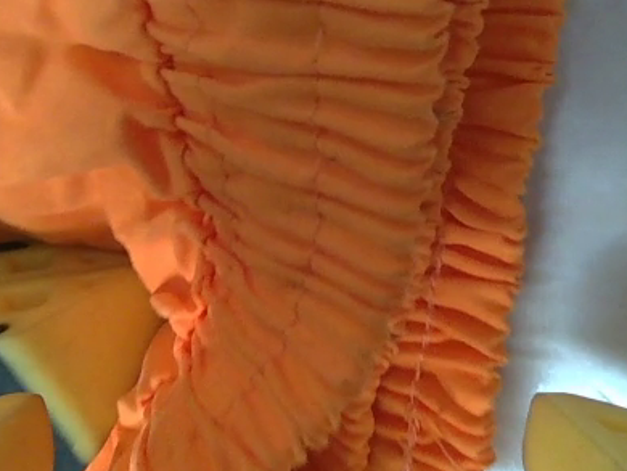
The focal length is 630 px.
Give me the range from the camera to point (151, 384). Around 10.9cm.
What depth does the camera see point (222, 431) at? Somewhere near 9.4cm.
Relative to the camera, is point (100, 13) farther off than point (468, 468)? no
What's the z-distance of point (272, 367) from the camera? The depth is 9.2cm.
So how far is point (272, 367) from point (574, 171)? Best guess: 5.6cm.
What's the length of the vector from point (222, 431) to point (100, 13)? Estimated: 6.2cm.
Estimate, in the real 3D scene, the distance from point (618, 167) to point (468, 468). The distance is about 5.3cm.
